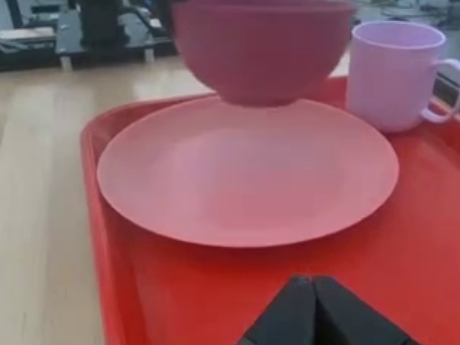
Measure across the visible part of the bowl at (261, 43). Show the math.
Actual size ≈ 12.4 cm
Opposite edges: (179, 51), (344, 51)
Size in pixels = 344 − 179 = 165 px
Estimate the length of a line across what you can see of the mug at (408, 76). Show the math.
Actual size ≈ 10.7 cm
Opposite edges: (408, 23), (408, 128)
Size in pixels = 128 − 23 = 105 px
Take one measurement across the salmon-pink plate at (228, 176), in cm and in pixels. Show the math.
Actual size ≈ 24.3 cm
Opposite edges: (99, 168), (396, 178)
Size in pixels = √((396 − 99)² + (178 − 168)²) = 297 px
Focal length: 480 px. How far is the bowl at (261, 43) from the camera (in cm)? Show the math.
Distance from the camera = focal length × actual size ÷ size in pixels = 480 × 12.4 ÷ 165 = 36.1 cm
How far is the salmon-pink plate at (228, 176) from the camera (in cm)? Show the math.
Distance from the camera = focal length × actual size ÷ size in pixels = 480 × 24.3 ÷ 297 = 39.3 cm
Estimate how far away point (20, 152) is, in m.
0.453
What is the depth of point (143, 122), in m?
0.459
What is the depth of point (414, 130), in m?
0.495
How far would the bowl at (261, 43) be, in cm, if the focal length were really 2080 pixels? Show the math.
Distance from the camera = focal length × actual size ÷ size in pixels = 2080 × 12.4 ÷ 165 = 156.3 cm
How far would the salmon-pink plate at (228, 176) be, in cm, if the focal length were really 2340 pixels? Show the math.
Distance from the camera = focal length × actual size ÷ size in pixels = 2340 × 24.3 ÷ 297 = 191.5 cm
